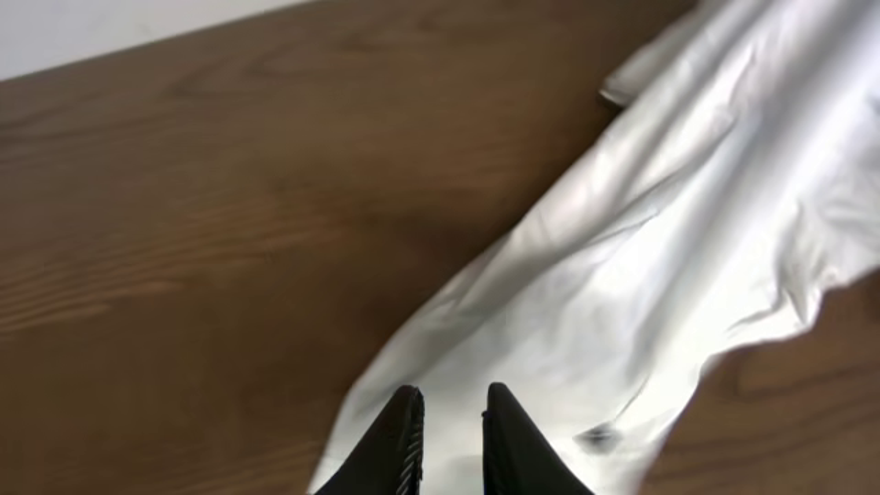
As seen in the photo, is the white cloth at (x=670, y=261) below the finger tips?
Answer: No.
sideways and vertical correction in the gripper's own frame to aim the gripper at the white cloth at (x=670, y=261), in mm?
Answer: The gripper should go 183mm right and 96mm down.
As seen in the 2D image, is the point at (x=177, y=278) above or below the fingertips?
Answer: In the 2D image, the point at (x=177, y=278) is above the fingertips.
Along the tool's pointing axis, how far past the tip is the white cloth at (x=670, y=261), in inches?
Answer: Around 9.8in forward.
